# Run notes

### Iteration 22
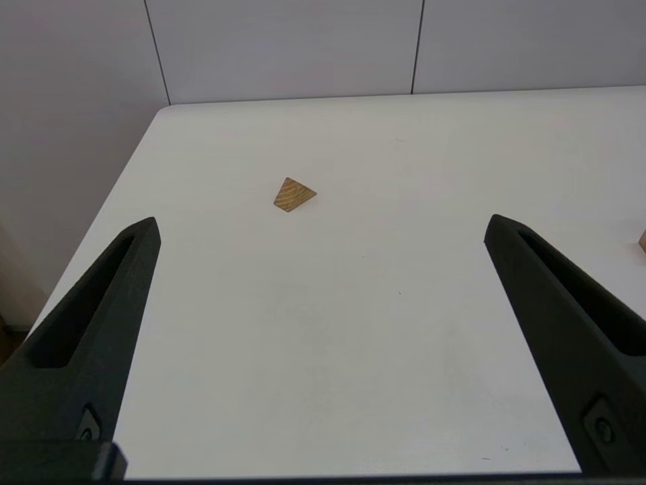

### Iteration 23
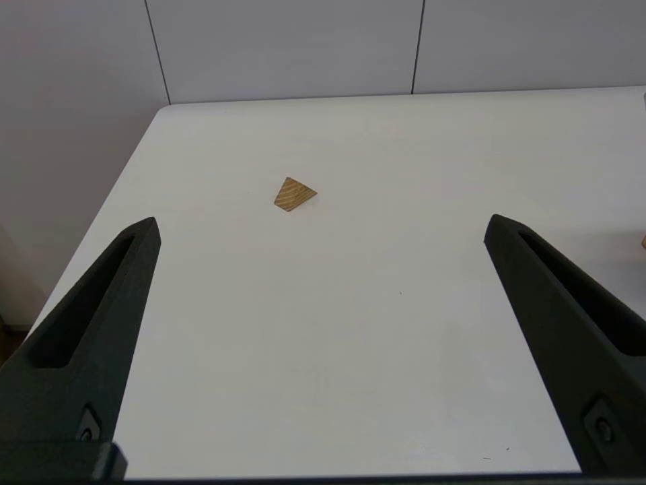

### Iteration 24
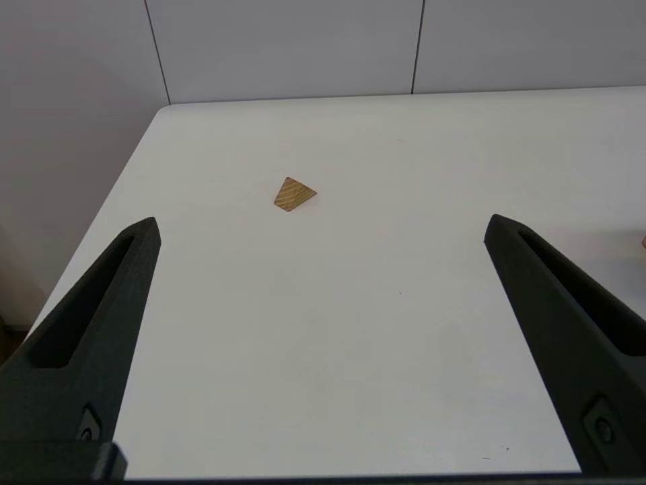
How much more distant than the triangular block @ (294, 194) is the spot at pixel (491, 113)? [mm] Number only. 163
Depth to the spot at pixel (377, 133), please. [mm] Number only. 619
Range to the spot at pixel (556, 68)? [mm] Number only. 709
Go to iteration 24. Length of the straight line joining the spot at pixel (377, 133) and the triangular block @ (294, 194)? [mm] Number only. 188
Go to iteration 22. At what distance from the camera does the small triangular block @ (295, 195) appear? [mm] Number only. 503
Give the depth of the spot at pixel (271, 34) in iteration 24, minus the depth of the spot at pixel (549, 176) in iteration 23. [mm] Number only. 112
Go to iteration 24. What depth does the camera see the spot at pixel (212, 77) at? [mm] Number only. 682
